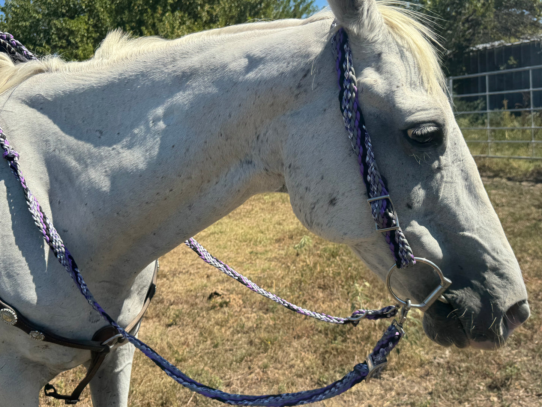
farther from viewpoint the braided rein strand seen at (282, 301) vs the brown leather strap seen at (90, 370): The braided rein strand.
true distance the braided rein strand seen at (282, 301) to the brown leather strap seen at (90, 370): 14.9 inches.
